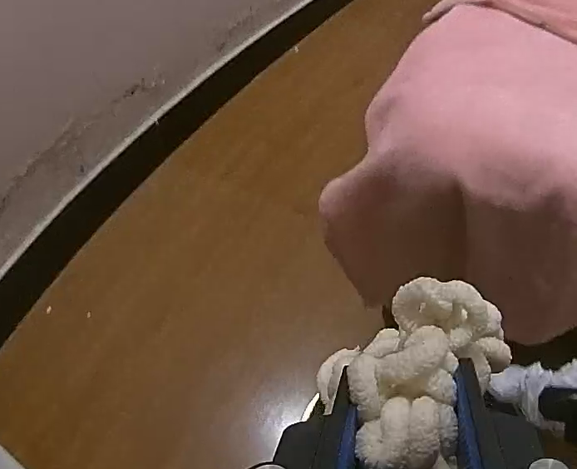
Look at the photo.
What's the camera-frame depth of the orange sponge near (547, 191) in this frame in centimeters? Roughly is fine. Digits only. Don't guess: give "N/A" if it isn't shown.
N/A
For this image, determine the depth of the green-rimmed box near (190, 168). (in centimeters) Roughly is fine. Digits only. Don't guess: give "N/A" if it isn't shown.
N/A
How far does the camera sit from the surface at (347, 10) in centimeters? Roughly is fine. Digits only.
156
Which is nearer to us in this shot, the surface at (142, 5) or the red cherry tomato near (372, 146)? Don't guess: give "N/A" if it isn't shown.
N/A
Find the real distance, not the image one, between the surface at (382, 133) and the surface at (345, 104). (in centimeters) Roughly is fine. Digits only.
75
